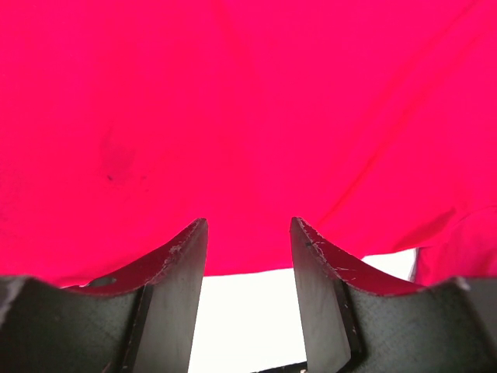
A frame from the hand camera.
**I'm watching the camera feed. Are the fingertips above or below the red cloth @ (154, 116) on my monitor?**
below

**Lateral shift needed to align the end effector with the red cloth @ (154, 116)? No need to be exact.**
left: 3 inches

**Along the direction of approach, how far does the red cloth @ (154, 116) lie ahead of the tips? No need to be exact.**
4 inches

